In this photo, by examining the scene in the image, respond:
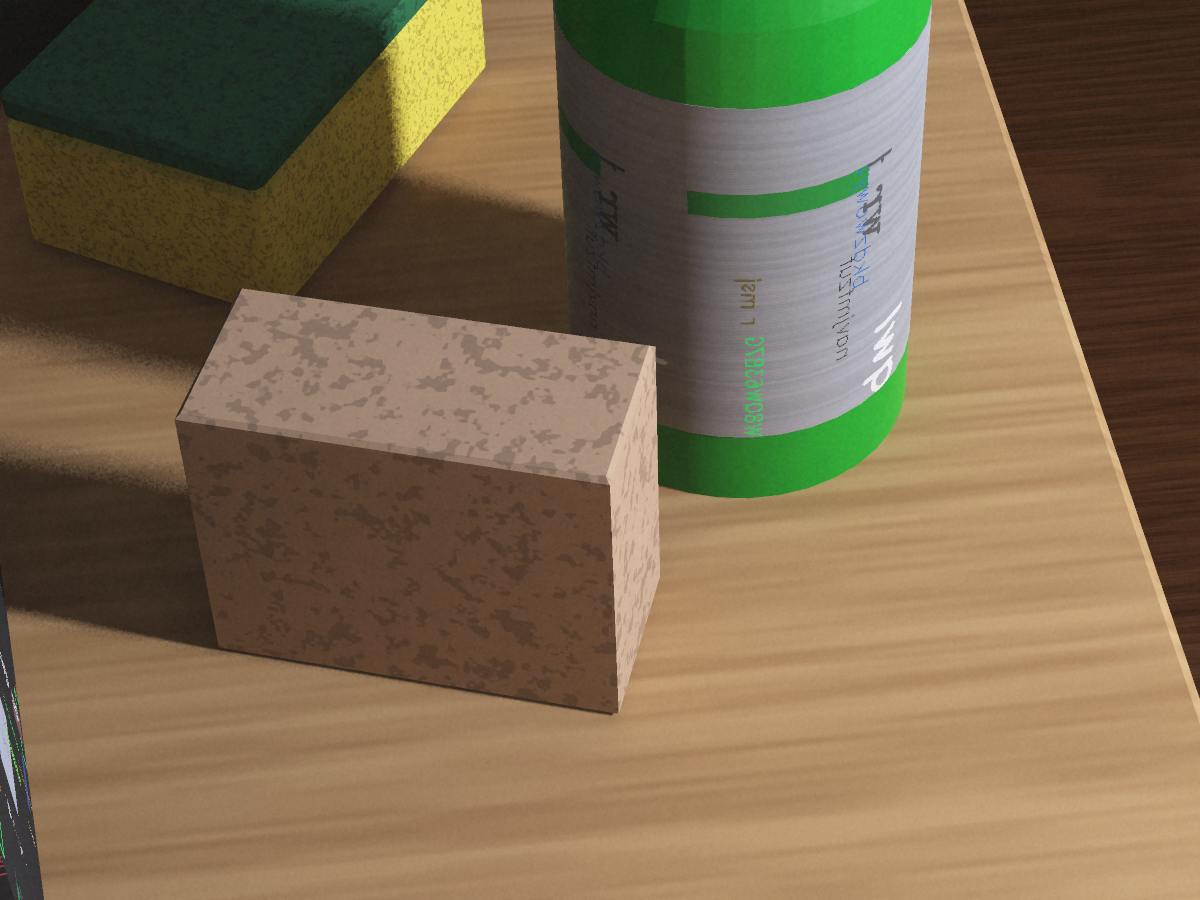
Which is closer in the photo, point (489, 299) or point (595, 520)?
point (595, 520)

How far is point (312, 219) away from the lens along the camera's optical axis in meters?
0.513

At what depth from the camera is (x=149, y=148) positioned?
49.6 cm

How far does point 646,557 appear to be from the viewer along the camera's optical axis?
447mm

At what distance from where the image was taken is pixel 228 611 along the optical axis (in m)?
0.448

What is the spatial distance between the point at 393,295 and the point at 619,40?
115 mm

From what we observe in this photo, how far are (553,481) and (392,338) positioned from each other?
0.130 feet

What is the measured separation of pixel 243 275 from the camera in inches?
20.00

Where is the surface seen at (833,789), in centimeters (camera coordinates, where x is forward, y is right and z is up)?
(43.2, 3.7, -5.4)

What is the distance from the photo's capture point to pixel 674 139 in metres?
0.424

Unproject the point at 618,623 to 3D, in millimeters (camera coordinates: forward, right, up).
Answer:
(430, 3, -27)

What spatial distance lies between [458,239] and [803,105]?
12.6 cm

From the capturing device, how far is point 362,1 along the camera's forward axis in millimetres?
523

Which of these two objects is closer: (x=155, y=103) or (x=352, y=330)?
(x=352, y=330)

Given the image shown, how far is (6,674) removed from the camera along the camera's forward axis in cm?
43.5

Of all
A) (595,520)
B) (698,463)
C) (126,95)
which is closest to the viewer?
(595,520)

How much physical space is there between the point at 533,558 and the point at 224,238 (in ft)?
0.379

